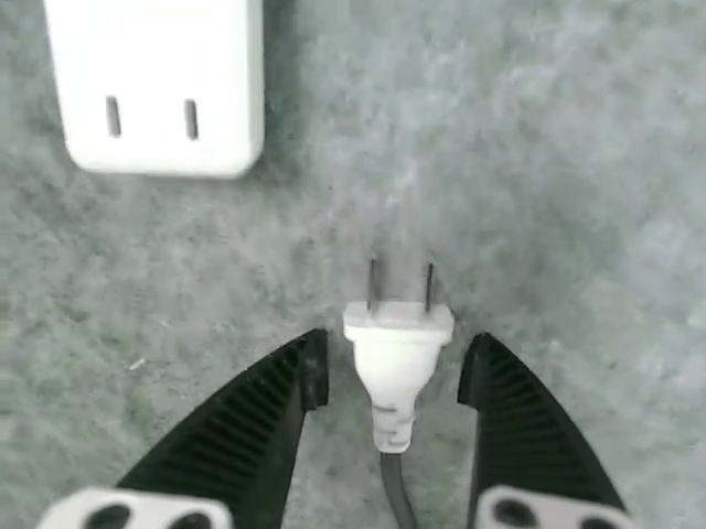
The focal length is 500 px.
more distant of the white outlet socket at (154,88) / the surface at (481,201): surface at (481,201)
